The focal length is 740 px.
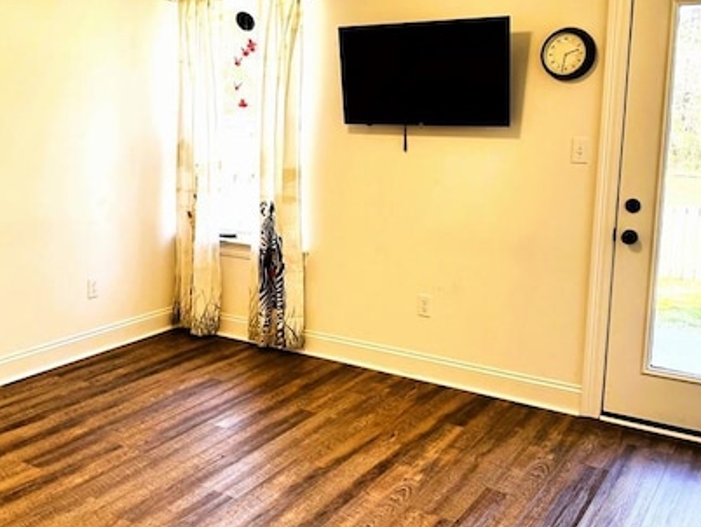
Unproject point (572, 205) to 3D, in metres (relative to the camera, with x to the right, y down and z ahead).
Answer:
(1.07, -0.29, 3.70)

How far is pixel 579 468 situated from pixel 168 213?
9.54ft

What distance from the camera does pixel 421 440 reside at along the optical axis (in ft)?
11.3

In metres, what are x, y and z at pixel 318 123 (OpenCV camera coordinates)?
(-0.19, -0.83, 4.29)

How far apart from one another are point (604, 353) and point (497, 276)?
0.62 m

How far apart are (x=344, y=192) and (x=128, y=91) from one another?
1.47m

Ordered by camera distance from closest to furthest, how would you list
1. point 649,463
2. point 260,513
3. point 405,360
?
1. point 260,513
2. point 649,463
3. point 405,360

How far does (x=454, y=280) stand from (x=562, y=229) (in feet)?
2.06

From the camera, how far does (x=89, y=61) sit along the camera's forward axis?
4.07 metres

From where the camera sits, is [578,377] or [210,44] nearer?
[578,377]

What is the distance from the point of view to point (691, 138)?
340 cm

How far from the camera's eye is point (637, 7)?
339 cm

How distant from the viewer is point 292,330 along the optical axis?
4506mm

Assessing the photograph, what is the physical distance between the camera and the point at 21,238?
3.83 metres

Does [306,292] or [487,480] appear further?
[306,292]

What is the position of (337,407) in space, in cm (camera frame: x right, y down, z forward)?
(-7, 72, 377)

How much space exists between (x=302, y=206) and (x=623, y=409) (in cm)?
201

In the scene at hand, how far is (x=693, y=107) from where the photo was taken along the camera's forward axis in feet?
11.1

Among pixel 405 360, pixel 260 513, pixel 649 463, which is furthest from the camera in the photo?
pixel 405 360

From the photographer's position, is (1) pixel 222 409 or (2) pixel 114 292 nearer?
(1) pixel 222 409

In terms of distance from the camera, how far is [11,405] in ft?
11.8

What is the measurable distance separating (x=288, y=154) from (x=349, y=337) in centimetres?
115

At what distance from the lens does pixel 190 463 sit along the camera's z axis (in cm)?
309
